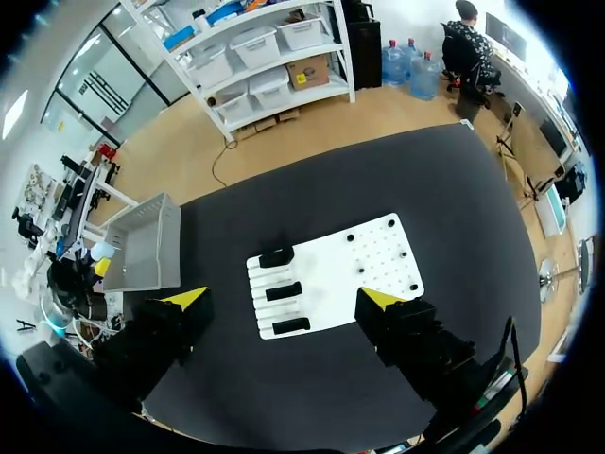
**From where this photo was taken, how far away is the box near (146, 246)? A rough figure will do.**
0.49 meters

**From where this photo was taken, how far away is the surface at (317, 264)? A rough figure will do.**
0.34 meters

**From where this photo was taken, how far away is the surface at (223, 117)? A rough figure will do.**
1.49 meters

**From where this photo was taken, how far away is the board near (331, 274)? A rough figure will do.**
0.33 meters

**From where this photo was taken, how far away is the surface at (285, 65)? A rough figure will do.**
1.25 meters

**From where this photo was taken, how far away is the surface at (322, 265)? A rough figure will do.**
0.34 meters

